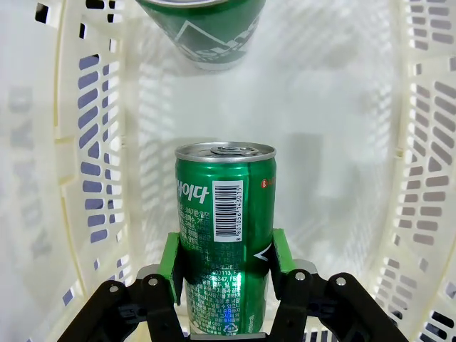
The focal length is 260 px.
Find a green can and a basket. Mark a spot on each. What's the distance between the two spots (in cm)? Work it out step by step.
Green can: at (225, 178), depth ≈ 11.1 cm
Basket: at (344, 83), depth ≈ 18.4 cm
Gap across the image ≈ 12.1 cm
Depth gap = 18.4 − 11.1 = 7.3 cm
Total distance = √(gap across the image² + depth gap²) = √(12.1² + 7.3²) = 14.1 cm
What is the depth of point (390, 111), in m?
0.186
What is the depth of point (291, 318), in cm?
7.7
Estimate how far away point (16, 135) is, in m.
0.077
